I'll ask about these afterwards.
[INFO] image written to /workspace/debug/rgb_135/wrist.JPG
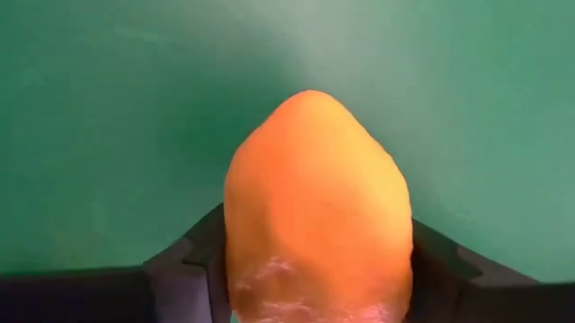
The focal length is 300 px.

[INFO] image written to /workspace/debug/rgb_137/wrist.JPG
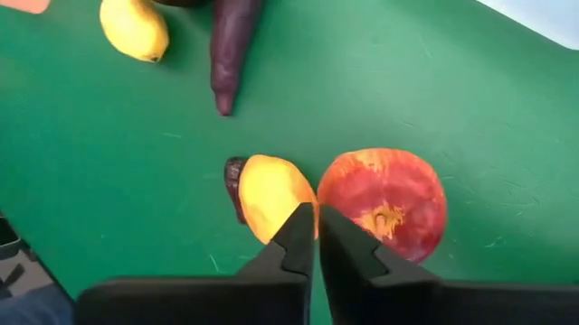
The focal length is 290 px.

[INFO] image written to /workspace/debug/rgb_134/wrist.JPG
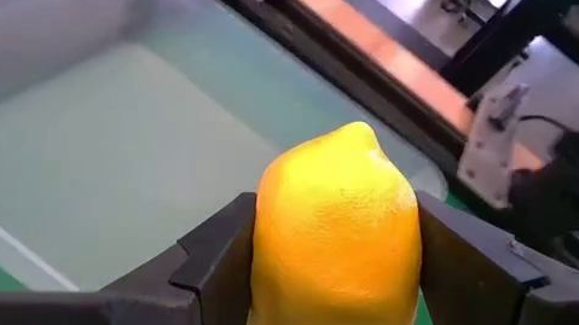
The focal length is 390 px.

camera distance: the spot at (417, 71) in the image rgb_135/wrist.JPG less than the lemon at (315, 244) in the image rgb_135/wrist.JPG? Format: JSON {"answer": false}
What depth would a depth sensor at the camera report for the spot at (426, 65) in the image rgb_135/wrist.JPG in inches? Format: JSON {"answer_in": 5.0}
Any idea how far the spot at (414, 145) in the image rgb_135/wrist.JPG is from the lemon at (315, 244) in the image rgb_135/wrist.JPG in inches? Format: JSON {"answer_in": 3.6}
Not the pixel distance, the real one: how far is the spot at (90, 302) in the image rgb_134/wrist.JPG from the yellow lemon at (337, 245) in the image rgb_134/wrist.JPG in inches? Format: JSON {"answer_in": 2.2}
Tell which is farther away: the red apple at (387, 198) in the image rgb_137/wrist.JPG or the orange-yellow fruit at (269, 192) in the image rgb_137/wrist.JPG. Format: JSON {"answer": "orange-yellow fruit"}
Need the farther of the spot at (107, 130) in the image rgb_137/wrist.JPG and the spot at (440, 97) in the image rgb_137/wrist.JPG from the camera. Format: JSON {"answer": "spot at (107, 130) in the image rgb_137/wrist.JPG"}
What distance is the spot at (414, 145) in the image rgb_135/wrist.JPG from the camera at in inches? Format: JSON {"answer_in": 5.4}
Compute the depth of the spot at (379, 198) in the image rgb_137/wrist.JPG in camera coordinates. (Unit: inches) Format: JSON {"answer_in": 5.9}
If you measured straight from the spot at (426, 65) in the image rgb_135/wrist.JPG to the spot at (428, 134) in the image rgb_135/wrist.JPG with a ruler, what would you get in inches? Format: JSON {"answer_in": 1.2}
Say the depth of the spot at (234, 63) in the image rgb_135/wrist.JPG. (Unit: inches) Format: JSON {"answer_in": 4.8}
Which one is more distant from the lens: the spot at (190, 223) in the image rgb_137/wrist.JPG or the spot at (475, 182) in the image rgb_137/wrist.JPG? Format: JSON {"answer": "spot at (190, 223) in the image rgb_137/wrist.JPG"}
